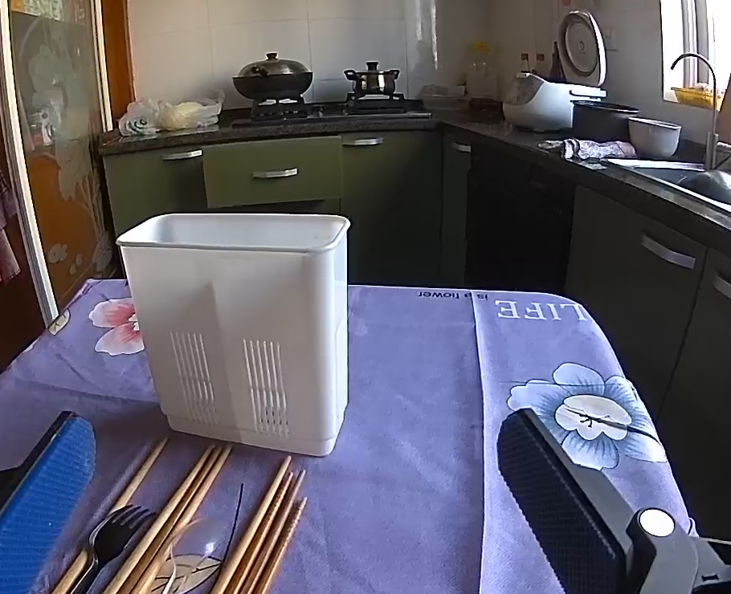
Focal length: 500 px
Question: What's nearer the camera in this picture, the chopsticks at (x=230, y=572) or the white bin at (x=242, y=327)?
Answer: the chopsticks

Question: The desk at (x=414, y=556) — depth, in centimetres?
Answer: about 25.8 centimetres

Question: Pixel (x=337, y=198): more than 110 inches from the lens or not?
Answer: no

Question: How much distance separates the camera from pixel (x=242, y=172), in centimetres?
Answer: about 158.7 centimetres

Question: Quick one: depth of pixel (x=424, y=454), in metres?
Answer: about 0.337 metres

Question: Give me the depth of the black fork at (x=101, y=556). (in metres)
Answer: about 0.235 metres

